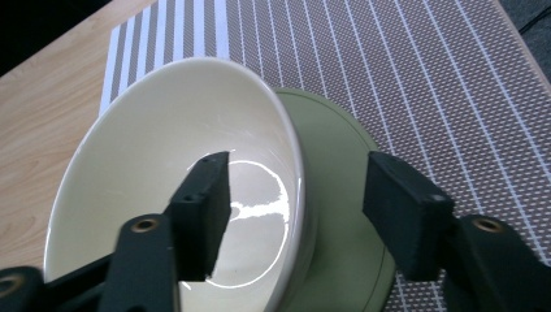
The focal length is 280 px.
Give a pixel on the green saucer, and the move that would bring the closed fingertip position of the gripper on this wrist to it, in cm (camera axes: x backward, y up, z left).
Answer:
[338,189], offset (-2.7, -1.0, -2.3)

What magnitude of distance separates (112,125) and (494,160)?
0.17 meters

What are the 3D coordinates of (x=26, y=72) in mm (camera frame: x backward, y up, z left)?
(-389, 116, 344)

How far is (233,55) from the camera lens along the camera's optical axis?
21.0 centimetres

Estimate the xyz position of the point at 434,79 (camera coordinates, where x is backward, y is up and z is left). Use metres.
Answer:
(-0.140, 0.038, -0.080)

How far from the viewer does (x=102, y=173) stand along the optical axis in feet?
0.42

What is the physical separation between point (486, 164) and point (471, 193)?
1.4 centimetres

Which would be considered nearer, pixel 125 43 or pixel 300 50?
pixel 300 50

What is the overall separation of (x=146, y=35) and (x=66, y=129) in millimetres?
127

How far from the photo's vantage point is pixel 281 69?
0.19m

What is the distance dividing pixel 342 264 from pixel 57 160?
29.3cm

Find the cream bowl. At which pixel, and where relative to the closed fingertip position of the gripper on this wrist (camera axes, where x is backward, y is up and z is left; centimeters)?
(161, 161), offset (-3.8, 0.3, 6.9)

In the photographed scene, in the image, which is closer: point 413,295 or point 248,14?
point 413,295

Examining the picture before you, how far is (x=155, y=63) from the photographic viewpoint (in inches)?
9.98

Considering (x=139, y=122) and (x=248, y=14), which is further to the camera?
(x=248, y=14)

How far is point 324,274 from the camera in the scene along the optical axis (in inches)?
5.14

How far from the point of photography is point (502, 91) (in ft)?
0.41

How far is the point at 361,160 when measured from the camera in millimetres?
139

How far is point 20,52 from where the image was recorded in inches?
47.06
